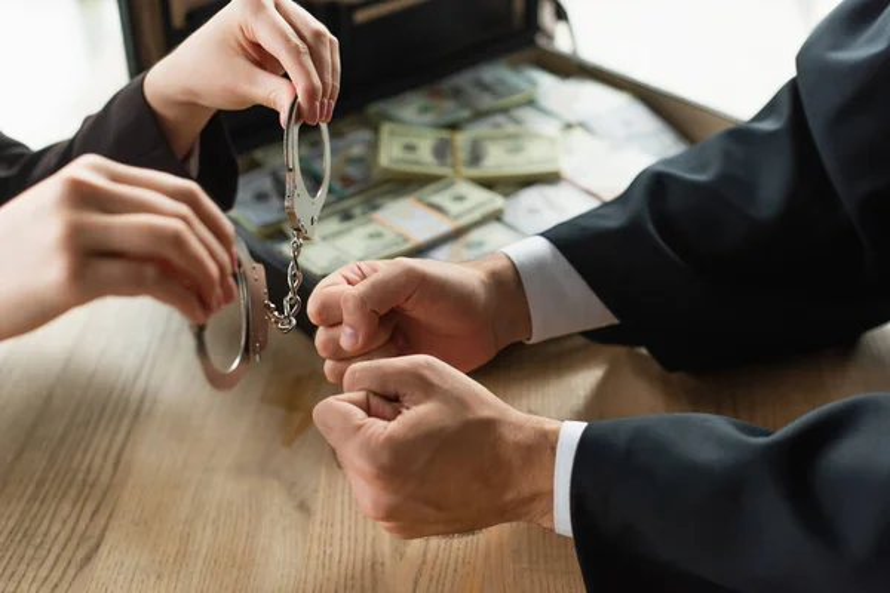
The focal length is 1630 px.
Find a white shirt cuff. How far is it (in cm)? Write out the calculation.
Position in the image: (565, 475)
Endpoints: (559, 534), (570, 421)
Size in pixels = √((570 − 559)² + (534 − 421)²) = 114 px
True size ≈ 5.6 cm
Distance from the camera = focal length × true size ÷ size in pixels = 1630 × 5.6 ÷ 114 = 80.1 cm
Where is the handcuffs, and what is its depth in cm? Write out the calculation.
Position in the image: (254, 275)
Endpoints: (221, 387), (325, 126)
Size in pixels = √((325 − 221)² + (387 − 126)²) = 281 px
True size ≈ 15.2 cm
Distance from the camera = focal length × true size ÷ size in pixels = 1630 × 15.2 ÷ 281 = 88.2 cm
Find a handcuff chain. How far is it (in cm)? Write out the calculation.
Position in the image: (292, 291)
Endpoints: (282, 331), (301, 233)
Size in pixels = √((301 − 282)² + (331 − 233)²) = 100 px
True size ≈ 5.4 cm
Distance from the camera = focal length × true size ÷ size in pixels = 1630 × 5.4 ÷ 100 = 88.0 cm
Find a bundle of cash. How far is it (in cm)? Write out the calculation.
Position in the image: (396, 223)
Endpoints: (287, 252), (500, 196)
Size in pixels = √((500 − 287)² + (252 − 196)²) = 220 px
True size ≈ 15.3 cm
Distance from the camera = focal length × true size ÷ size in pixels = 1630 × 15.3 ÷ 220 = 113.4 cm
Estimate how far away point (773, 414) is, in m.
0.938
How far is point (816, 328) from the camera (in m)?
0.957
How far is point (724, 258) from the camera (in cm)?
94.0
